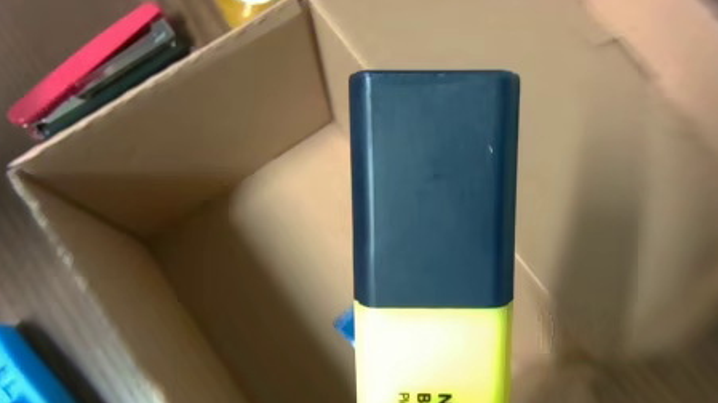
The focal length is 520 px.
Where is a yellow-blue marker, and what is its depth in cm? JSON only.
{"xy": [435, 117], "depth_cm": 7.0}
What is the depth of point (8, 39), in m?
0.31
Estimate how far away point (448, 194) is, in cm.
7.2
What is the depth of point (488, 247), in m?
0.07
